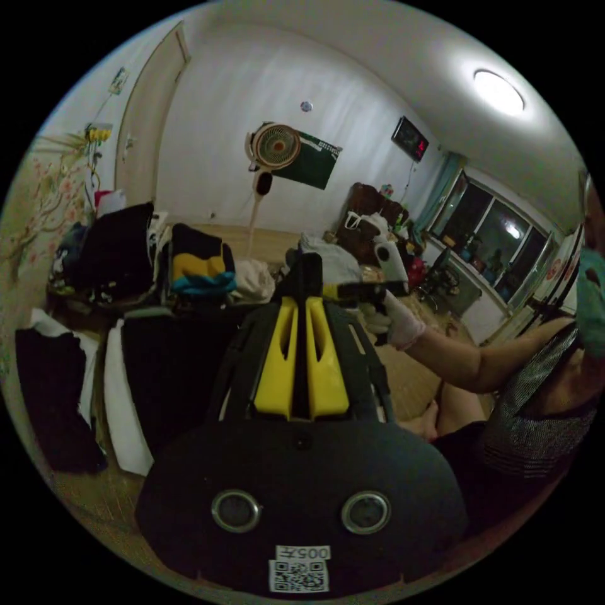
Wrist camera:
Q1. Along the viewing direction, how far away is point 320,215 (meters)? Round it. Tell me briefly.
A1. About 3.0 m.

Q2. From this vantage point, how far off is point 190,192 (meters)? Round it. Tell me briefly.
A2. Its depth is about 1.9 m.

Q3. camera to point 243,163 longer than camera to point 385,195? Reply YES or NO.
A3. NO

